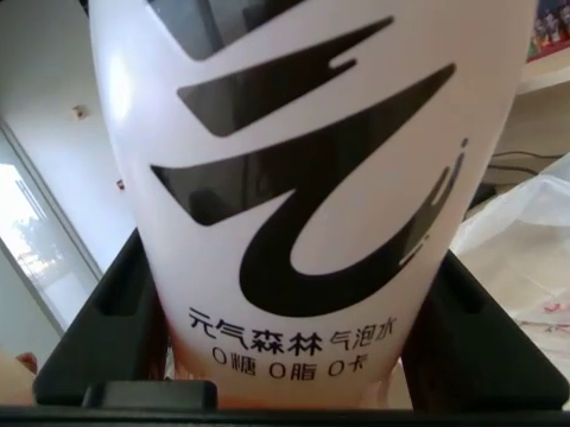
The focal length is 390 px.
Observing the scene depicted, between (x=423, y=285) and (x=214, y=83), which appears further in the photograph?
(x=423, y=285)

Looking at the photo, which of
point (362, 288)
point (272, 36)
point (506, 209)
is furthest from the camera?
point (506, 209)

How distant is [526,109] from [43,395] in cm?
84.8

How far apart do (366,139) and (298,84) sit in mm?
12

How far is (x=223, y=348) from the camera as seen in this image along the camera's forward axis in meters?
0.07

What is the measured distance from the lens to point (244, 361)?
0.07m

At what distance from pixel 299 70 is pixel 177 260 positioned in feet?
0.12

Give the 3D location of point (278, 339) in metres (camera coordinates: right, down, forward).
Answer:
(-0.001, 0.023, 0.069)

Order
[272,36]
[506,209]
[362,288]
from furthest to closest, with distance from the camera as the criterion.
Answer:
1. [506,209]
2. [362,288]
3. [272,36]

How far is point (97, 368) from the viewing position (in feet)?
0.21

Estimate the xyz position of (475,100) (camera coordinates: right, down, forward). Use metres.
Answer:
(0.025, -0.015, 0.053)

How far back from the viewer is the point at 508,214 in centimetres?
49.7

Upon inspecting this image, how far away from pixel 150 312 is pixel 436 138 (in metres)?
0.06

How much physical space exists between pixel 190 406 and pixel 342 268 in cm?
3.1

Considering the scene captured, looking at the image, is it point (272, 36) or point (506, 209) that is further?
point (506, 209)

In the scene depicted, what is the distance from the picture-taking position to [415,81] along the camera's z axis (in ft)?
0.16

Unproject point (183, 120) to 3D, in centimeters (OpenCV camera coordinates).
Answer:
(-1.4, -1.2, 5.0)

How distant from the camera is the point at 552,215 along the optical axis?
0.50 m

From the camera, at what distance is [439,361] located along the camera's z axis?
78 millimetres

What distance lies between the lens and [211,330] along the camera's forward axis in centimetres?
7.1

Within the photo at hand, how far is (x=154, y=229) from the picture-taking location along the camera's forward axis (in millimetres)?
64

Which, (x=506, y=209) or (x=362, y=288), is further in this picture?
(x=506, y=209)

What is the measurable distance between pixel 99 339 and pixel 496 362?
0.236 feet
